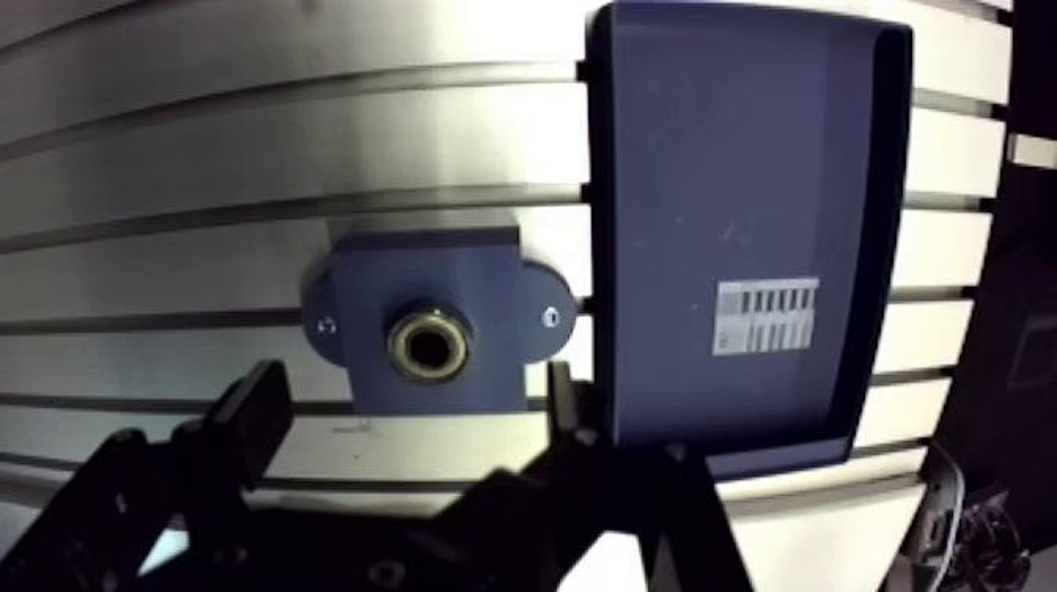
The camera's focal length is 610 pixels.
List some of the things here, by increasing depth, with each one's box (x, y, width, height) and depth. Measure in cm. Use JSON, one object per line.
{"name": "blue mounting block", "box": [302, 227, 277, 189], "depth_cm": 22.5}
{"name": "blue mounting block", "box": [584, 3, 328, 474], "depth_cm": 23.4}

